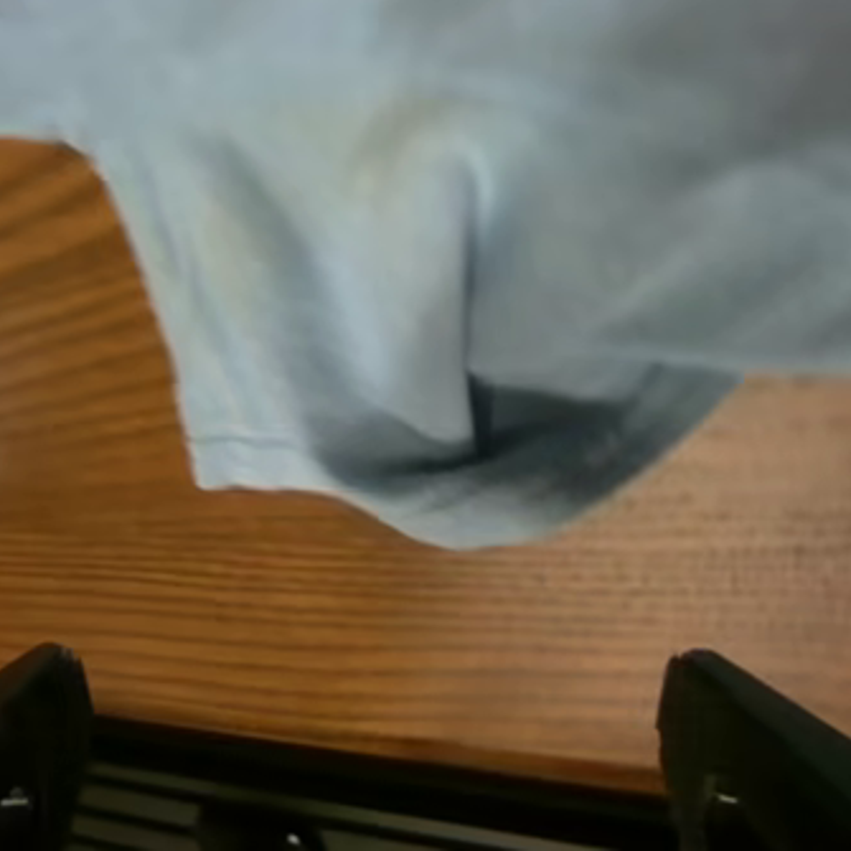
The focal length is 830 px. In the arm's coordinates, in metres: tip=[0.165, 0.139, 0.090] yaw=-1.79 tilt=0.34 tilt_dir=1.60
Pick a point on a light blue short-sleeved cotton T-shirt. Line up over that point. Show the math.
Light blue short-sleeved cotton T-shirt: pixel (539, 179)
Where the gripper would land: (518, 352)
Gap right in the image ≈ 0.000 m
Gap up in the image ≈ 0.035 m
Image right, in the arm's axes = (cos(yaw), sin(yaw)) = (cos(-1.79), sin(-1.79)) = (-0.217, -0.976)
Image up, in the arm's axes = (-sin(yaw), cos(yaw)) = (0.976, -0.217)
Move = gap right × image right + gap up × image up = 0.000 × (-0.217, -0.976) + 0.035 × (0.976, -0.217) = (0.034, -0.008) m
New position = tip + move = (0.165, 0.139) + (0.034, -0.008) = (0.199, 0.131) m
Length of the move = √(0.034² + (-0.008)²) = 0.035 m
Lined up before moving (within 0.02 m)? 0.035 ≥ 0.02, so no
